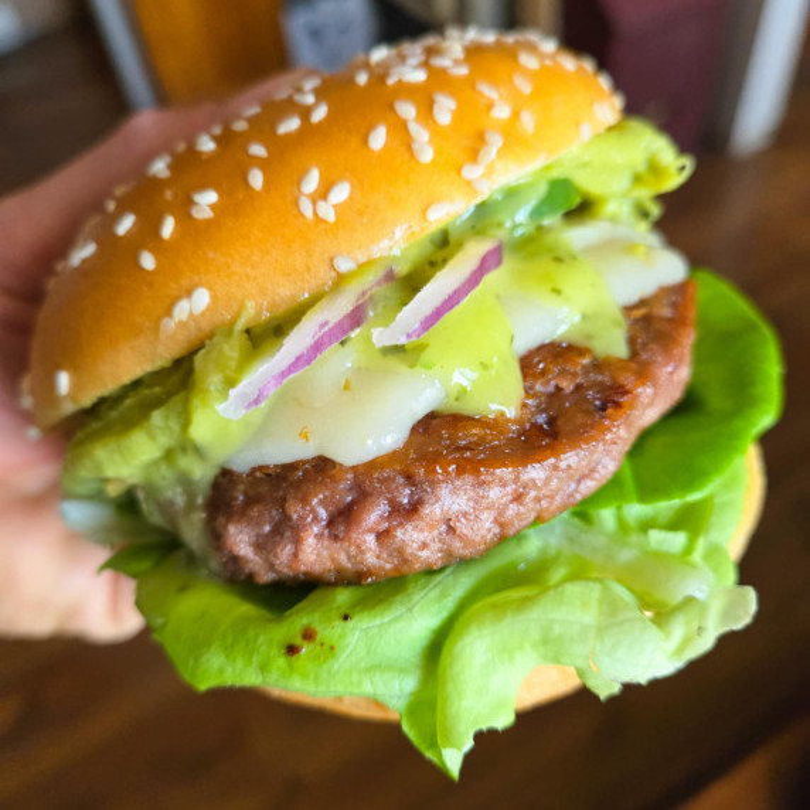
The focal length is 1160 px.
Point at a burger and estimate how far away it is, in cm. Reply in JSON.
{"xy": [417, 392], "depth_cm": 18.1}
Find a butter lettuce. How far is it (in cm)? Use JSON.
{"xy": [516, 589], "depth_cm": 18.6}
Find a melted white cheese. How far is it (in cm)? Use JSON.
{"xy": [405, 397], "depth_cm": 18.1}
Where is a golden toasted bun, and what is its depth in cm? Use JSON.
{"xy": [281, 215], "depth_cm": 17.7}
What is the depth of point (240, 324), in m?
0.177
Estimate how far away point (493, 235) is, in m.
0.191
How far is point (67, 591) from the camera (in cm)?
24.1
